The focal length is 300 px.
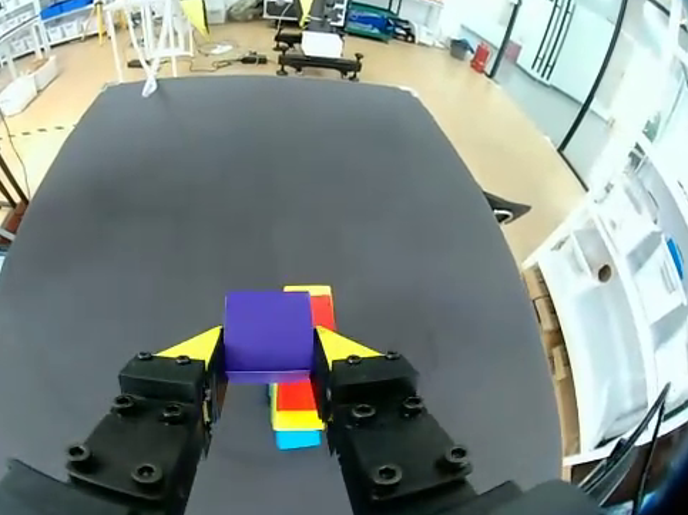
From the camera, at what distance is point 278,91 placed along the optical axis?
468 millimetres

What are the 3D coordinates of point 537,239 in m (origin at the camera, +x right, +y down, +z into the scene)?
(1.227, -0.067, 1.601)

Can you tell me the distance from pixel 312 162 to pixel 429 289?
21.8 cm

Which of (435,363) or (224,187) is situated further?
(224,187)

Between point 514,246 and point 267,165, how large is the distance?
1583 millimetres

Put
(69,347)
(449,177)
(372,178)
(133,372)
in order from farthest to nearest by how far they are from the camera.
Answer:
(449,177), (372,178), (69,347), (133,372)

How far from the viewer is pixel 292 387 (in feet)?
0.490

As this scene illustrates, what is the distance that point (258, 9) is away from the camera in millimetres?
2588

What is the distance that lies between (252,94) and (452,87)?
2.804 metres

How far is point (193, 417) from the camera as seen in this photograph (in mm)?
62

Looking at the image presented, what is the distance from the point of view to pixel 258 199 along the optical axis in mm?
329

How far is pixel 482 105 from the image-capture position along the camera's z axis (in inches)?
96.99

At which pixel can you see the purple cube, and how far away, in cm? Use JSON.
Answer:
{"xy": [268, 322], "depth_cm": 10.9}

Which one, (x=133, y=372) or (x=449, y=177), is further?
(x=449, y=177)

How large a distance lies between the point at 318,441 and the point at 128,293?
21.6 centimetres

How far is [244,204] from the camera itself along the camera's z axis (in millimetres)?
322

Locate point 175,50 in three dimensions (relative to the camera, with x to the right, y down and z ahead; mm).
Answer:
(-1443, -1881, 1929)

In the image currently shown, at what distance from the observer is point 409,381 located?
0.081 metres
